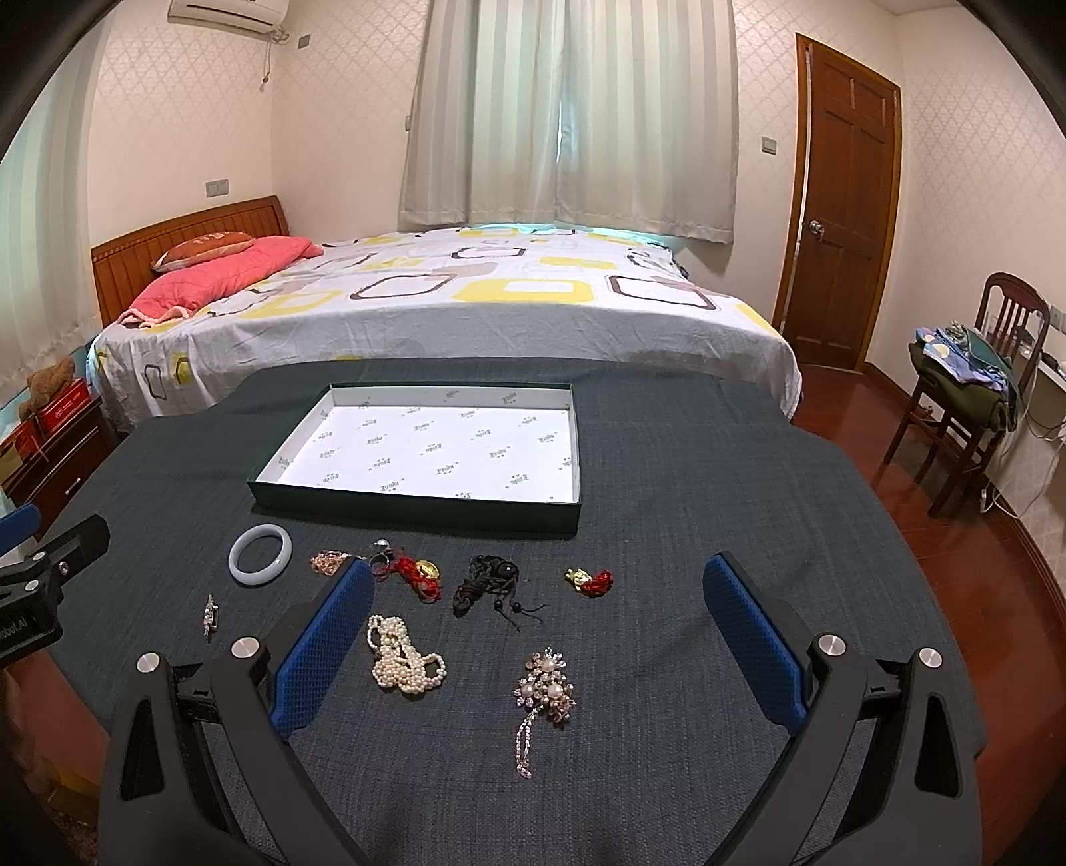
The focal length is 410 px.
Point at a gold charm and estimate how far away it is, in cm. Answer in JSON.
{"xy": [417, 577], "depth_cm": 28.8}
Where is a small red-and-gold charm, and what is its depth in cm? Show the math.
Location: (590, 580)
Edge pixels: (568, 582), (612, 584)
Size in pixels = √((612 - 568)² + (584 - 582)²) = 44 px
Physical size ≈ 3.3 cm
Depth = focal length · physical size / size in pixels = 410 · 3.3 / 44 = 30.8 cm
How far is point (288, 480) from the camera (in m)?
0.385
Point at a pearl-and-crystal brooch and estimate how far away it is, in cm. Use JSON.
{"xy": [547, 690], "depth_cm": 21.3}
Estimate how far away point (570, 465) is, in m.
0.416
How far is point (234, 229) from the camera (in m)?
1.442
